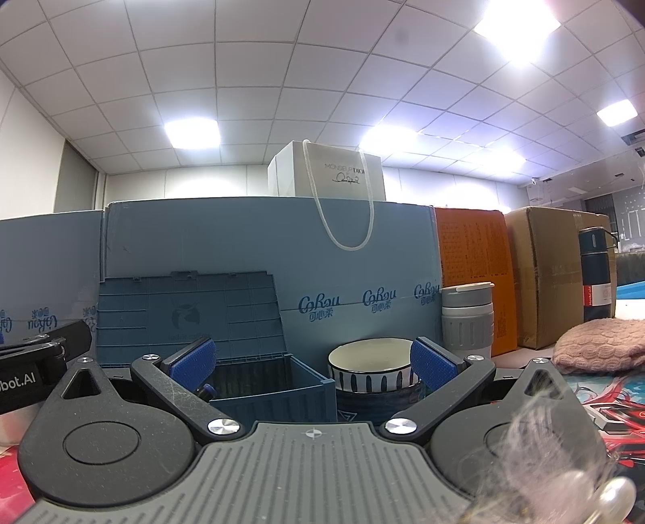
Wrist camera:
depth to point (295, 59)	1.974 meters.
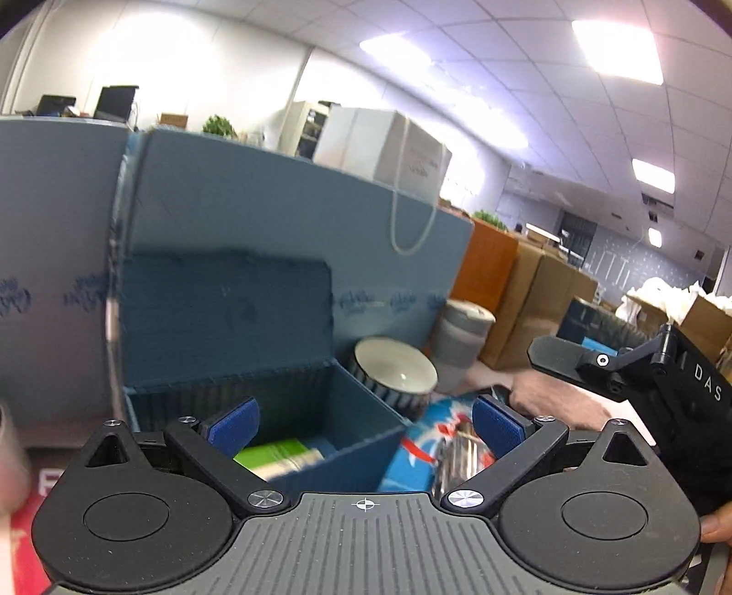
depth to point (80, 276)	0.201 meters.
